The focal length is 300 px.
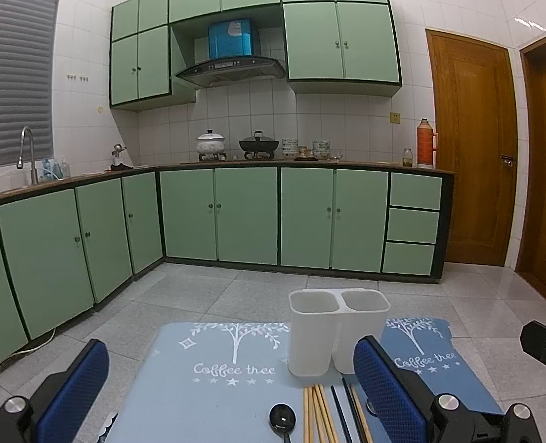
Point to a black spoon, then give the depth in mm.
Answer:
(285, 434), 311 mm

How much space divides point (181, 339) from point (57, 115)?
2101 millimetres

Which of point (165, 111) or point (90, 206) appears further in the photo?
point (165, 111)

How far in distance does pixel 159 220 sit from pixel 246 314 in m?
1.152

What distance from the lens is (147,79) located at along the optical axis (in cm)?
214.4

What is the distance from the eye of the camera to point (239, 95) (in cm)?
248.0

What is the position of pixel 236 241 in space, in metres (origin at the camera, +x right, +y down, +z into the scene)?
(-0.266, 0.149, 2.199)

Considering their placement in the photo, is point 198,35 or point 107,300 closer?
point 107,300

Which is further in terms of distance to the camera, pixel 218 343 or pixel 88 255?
pixel 88 255

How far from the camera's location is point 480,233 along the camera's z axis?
2.286 meters

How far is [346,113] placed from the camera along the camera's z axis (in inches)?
91.94

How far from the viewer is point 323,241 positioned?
81.08 inches

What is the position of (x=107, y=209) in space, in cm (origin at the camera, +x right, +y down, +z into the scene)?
(-99.4, -8.9, 163.9)

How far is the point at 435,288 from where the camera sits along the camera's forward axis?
188.1 cm

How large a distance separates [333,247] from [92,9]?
2.839 meters

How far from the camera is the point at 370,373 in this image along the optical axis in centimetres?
9.5

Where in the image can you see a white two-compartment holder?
[335,330]

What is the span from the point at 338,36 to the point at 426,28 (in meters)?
0.991

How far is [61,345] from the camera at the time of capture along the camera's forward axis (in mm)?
1148
